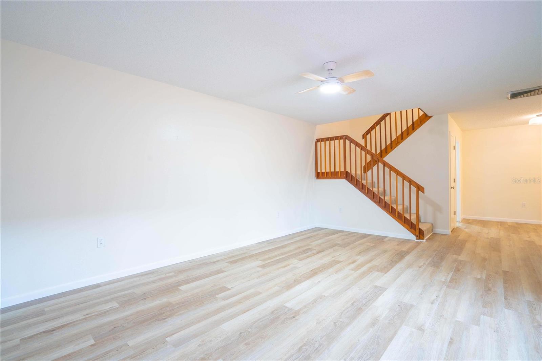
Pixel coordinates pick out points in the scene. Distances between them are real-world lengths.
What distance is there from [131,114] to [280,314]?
2878mm

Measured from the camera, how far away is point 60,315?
2234mm

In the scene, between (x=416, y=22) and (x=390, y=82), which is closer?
(x=416, y=22)

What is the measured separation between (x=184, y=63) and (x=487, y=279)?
4265 mm

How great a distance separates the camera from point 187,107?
370 cm

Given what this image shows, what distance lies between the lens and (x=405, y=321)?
2061 millimetres

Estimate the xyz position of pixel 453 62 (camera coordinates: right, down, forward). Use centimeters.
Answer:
(203, -131, 280)

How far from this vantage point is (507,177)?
258 inches

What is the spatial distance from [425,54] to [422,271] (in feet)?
8.31

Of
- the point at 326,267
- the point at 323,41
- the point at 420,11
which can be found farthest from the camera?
the point at 326,267

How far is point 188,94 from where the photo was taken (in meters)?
3.71

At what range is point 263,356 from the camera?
5.50 feet

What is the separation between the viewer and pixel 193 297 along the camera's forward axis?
255 centimetres

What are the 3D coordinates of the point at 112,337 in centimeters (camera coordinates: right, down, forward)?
(-119, 119, 190)

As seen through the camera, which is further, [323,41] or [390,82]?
[390,82]

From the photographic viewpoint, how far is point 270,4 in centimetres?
187

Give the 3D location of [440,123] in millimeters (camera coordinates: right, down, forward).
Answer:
(3542, -1190, 5266)

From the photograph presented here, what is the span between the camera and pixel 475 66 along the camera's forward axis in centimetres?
288

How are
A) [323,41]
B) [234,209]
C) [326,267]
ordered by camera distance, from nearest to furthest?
[323,41]
[326,267]
[234,209]

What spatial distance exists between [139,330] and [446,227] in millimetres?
5773

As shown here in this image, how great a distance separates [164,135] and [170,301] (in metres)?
2.12

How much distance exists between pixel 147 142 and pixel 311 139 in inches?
154

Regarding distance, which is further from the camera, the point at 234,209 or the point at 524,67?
the point at 234,209
